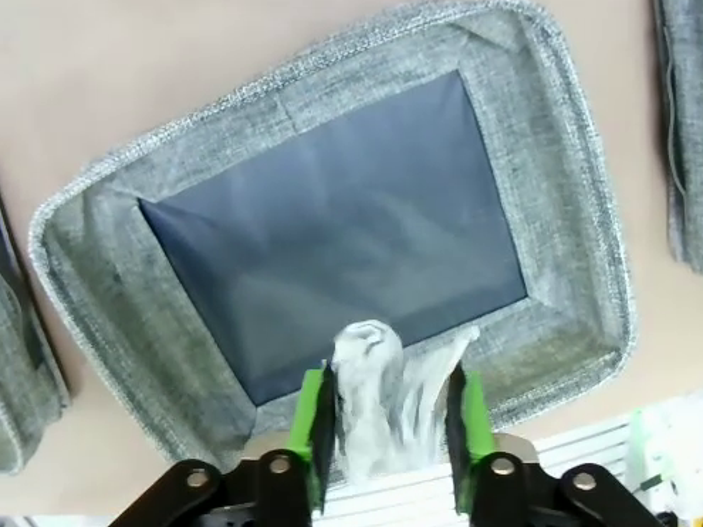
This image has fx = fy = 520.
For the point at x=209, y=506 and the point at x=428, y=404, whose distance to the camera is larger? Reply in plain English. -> Between the point at x=209, y=506 and the point at x=428, y=404, the greater distance from the camera belongs to the point at x=428, y=404.
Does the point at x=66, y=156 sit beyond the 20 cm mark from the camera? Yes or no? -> yes
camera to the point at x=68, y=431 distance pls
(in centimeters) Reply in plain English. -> The range from the camera to the point at x=68, y=431 is 32.0 cm.
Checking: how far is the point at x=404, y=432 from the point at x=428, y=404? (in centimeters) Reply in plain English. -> As the crow flies, the point at x=404, y=432 to the point at x=428, y=404 is 1.1 cm.
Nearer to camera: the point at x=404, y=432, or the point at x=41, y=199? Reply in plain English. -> Between the point at x=41, y=199 and the point at x=404, y=432, the nearer to the camera turns out to be the point at x=404, y=432.
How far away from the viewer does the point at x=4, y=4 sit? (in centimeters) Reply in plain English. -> The point at x=4, y=4 appears at a camera distance of 24.5 cm.
